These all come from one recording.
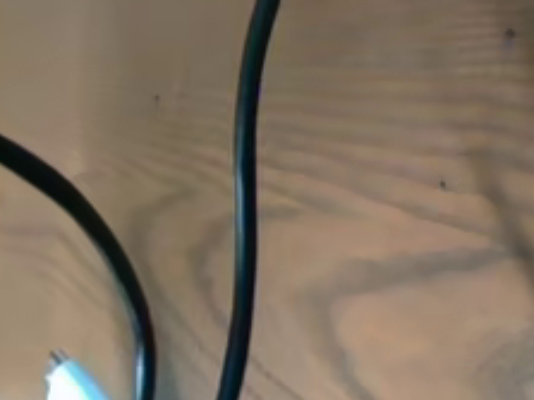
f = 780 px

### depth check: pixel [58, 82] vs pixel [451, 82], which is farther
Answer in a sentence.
My answer is pixel [58, 82].

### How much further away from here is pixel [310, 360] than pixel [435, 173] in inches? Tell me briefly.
Roughly 2.2 inches farther from the camera.

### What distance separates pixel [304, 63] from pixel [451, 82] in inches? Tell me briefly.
3.5 inches or so.

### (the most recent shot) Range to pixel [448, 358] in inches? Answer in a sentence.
It's about 9.2 inches away.

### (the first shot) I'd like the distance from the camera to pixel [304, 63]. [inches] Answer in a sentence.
The depth is 12.5 inches.

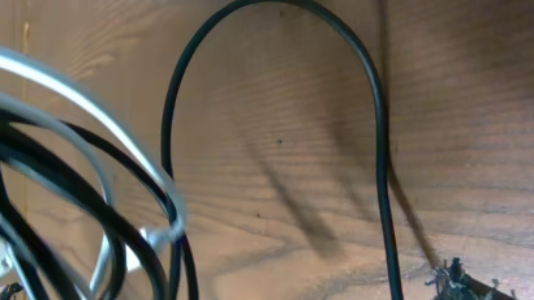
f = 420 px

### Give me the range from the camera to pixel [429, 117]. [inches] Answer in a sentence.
I'd estimate 7.3 inches.

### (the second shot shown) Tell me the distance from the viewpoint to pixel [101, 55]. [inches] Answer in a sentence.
Its depth is about 19.3 inches.

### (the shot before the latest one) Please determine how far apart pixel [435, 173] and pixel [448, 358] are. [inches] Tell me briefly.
Approximately 2.3 inches.

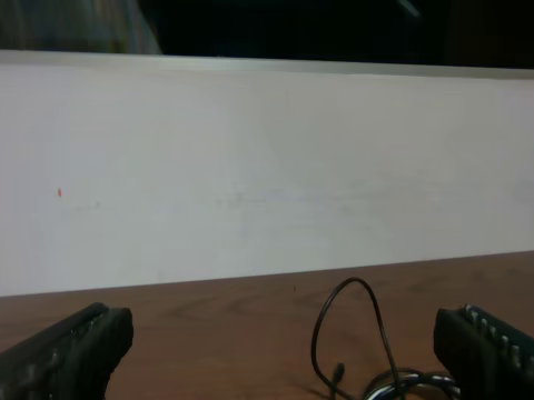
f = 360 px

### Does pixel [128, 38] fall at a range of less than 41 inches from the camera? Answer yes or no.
Yes

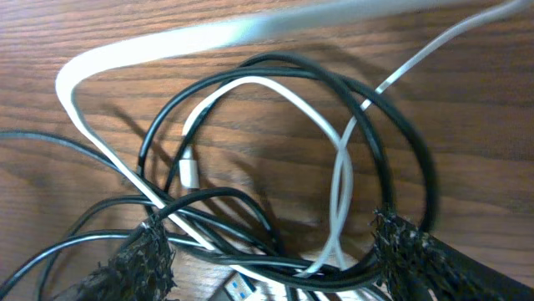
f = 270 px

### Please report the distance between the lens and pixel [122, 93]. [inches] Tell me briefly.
Looks like 7.3 inches.

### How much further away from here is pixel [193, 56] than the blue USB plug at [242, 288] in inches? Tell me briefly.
By about 1.2 inches.

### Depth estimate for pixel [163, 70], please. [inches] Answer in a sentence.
I'd estimate 7.0 inches.

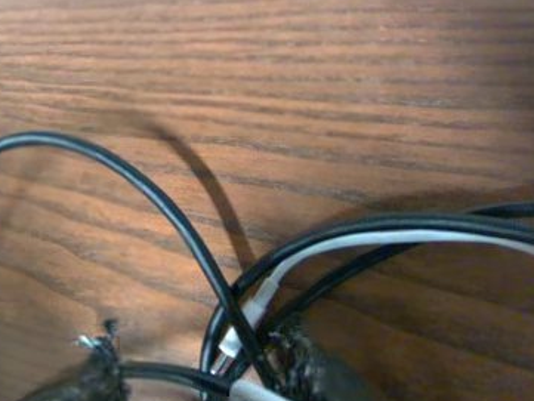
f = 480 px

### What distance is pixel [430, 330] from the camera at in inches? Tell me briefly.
Somewhere near 5.3 inches.

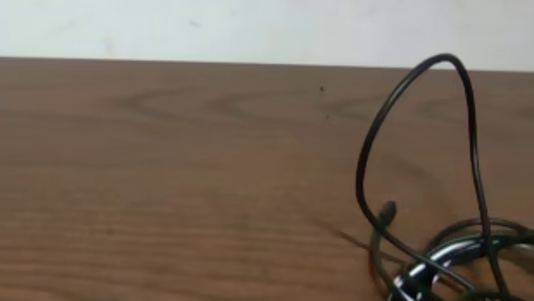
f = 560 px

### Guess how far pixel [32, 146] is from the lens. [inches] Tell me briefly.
Estimated at 17.4 inches.

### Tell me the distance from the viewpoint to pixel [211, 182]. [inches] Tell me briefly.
Depth: 16.7 inches.

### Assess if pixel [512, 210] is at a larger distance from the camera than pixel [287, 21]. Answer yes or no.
No

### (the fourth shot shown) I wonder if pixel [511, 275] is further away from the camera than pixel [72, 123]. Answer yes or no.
No

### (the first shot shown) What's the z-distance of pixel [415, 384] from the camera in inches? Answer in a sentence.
It's 9.7 inches away.

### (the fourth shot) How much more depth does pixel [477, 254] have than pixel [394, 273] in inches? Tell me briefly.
Just about 1.7 inches.

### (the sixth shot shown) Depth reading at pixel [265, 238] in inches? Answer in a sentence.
The depth is 14.7 inches.

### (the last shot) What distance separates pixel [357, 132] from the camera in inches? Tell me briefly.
Around 20.1 inches.

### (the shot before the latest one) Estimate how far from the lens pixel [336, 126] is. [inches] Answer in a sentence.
I'd say 6.3 inches.

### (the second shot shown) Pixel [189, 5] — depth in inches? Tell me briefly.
About 13.3 inches from the camera.

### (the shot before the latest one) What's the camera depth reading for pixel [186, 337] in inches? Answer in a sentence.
It's roughly 5.8 inches from the lens.

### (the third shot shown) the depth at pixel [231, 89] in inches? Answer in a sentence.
Pixel [231, 89] sits about 23.1 inches away.

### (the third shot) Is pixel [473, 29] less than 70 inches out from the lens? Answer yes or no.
Yes

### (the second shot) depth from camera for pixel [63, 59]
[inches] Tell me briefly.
Somewhere near 24.7 inches.

